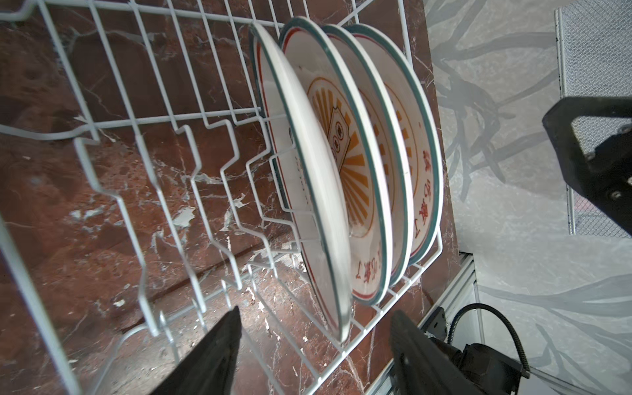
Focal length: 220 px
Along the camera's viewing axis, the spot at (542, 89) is 44.3 centimeters out.
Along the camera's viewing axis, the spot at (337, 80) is 10.4 centimeters out.
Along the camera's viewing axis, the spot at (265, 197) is 25.8 centimeters out.
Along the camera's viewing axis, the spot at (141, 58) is 19.1 centimeters out.
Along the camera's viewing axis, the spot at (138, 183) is 18.9 centimeters out.
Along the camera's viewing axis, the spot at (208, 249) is 22.1 centimeters out.
